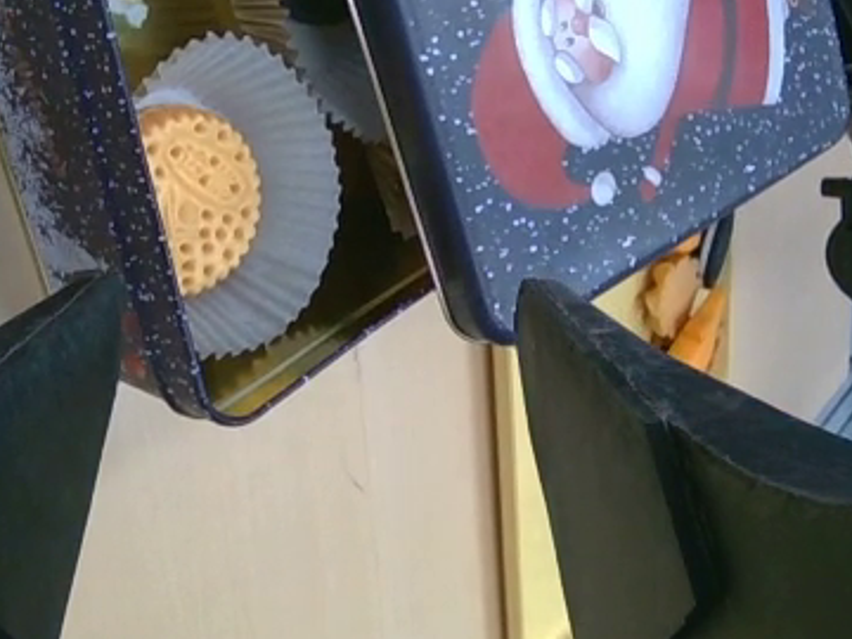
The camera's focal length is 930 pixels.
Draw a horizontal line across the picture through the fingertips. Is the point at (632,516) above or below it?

Below

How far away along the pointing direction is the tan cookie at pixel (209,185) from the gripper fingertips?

64 mm

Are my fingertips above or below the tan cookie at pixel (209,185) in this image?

Below

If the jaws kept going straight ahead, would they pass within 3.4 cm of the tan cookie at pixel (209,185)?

Nope

